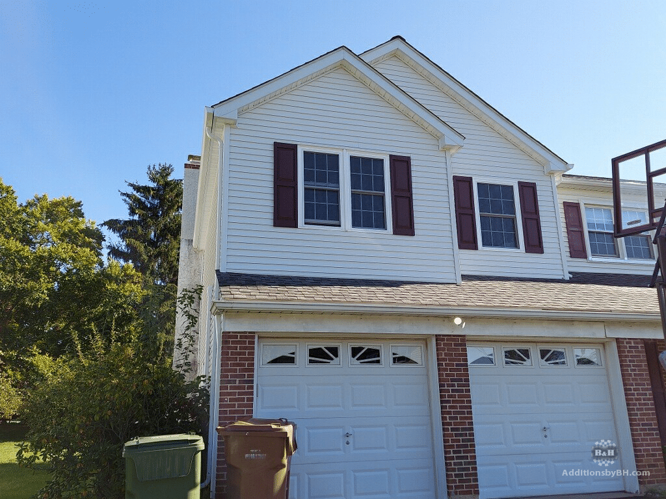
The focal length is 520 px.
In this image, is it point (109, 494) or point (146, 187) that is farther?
point (146, 187)

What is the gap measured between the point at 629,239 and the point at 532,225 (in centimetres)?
359

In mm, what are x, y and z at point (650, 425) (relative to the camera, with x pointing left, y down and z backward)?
(-5044, 2809, -8289)

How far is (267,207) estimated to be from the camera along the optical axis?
8.59 m

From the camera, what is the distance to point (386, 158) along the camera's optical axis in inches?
376

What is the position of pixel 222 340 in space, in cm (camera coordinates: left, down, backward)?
(148, 123, -700)

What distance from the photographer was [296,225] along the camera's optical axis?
8602mm

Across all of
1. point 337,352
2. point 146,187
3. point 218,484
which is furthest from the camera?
point 146,187

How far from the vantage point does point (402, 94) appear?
9.84 m

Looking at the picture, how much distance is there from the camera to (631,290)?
33.3 feet

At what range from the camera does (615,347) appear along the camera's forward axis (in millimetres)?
8641

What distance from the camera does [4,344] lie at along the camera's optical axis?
19.8 meters

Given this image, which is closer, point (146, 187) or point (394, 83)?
point (394, 83)

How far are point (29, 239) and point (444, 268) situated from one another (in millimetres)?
21118

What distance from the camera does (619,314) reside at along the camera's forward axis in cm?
824

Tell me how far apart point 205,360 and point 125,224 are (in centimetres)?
1985

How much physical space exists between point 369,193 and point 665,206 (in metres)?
4.49

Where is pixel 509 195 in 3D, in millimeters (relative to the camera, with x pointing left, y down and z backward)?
(-3654, -1124, -10781)

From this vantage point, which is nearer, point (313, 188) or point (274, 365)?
point (274, 365)

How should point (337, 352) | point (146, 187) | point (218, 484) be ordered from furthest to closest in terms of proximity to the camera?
point (146, 187) → point (337, 352) → point (218, 484)

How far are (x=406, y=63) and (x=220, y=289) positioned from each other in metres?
7.12

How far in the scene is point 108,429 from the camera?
6.77m

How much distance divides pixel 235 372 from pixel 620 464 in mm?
6237
